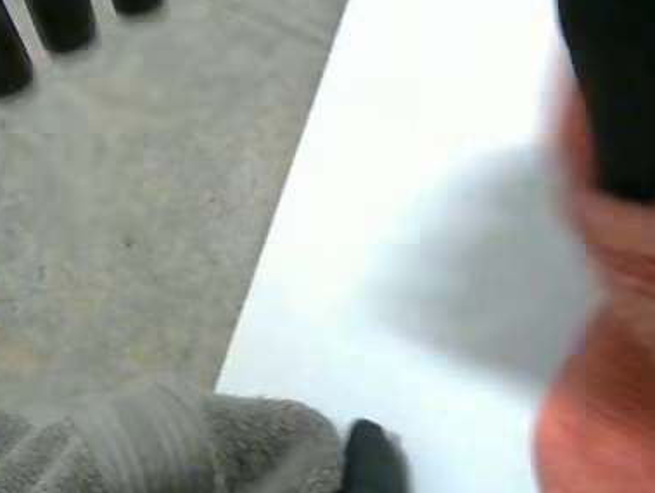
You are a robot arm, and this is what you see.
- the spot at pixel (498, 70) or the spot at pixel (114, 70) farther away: spot at pixel (114, 70)
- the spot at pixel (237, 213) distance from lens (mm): 526
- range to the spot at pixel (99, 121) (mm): 482
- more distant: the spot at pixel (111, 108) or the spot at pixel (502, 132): spot at pixel (111, 108)
